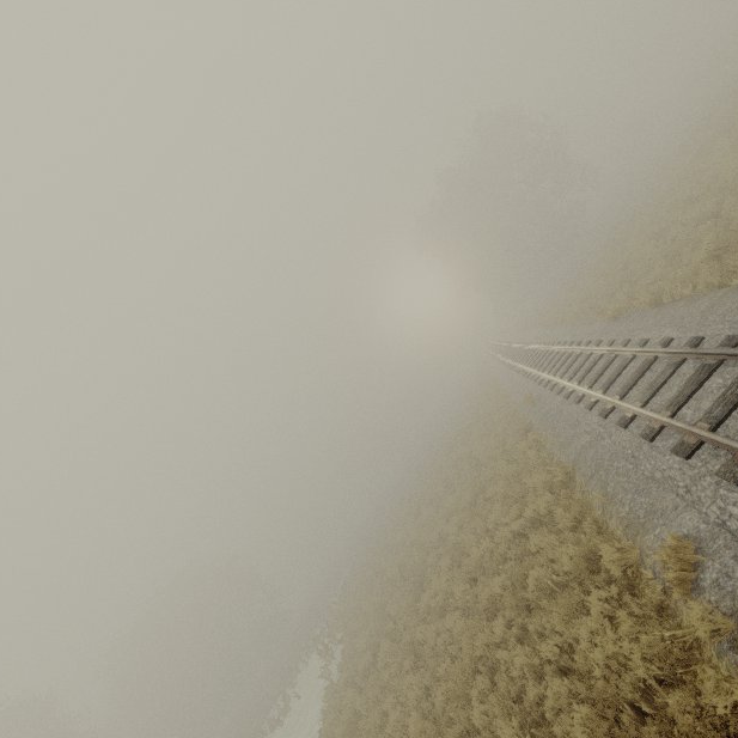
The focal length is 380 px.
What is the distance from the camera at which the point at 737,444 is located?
5284 mm

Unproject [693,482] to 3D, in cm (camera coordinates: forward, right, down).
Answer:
(591, 500, 175)

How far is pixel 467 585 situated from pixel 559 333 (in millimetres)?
16525

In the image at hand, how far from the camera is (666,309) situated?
37.4 ft

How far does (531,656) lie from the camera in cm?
687

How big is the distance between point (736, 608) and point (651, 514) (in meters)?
2.20

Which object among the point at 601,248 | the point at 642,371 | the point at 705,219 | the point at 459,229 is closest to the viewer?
the point at 642,371

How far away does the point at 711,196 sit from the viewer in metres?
14.7

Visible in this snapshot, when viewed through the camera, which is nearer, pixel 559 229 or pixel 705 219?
pixel 705 219

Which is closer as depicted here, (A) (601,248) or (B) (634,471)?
(B) (634,471)

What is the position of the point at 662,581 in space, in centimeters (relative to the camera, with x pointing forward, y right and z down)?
(566, 435, 316)

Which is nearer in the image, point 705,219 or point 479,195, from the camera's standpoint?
point 705,219

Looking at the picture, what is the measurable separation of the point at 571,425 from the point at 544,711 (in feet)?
25.6

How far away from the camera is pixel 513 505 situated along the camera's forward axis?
11667 millimetres

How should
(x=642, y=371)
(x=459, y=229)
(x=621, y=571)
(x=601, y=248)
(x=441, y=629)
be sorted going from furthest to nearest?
(x=459, y=229)
(x=601, y=248)
(x=441, y=629)
(x=642, y=371)
(x=621, y=571)

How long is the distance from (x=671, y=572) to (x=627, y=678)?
152 centimetres

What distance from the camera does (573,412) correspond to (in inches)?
481
